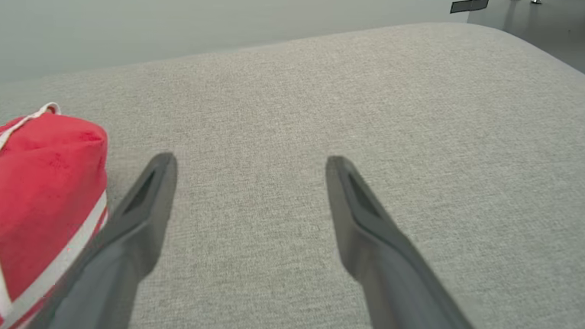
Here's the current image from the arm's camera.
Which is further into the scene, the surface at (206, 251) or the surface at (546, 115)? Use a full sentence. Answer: In terms of distance to the camera, between the surface at (206, 251) and the surface at (546, 115) the larger belongs to the surface at (546, 115).
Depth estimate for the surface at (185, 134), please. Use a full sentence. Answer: The range from the camera to the surface at (185, 134) is 27.4 cm.
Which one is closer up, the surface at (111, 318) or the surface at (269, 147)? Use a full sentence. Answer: Out of the surface at (111, 318) and the surface at (269, 147), closest to the camera is the surface at (111, 318).
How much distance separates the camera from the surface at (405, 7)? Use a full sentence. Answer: Measured from the camera, the surface at (405, 7) is 64.5 cm away.
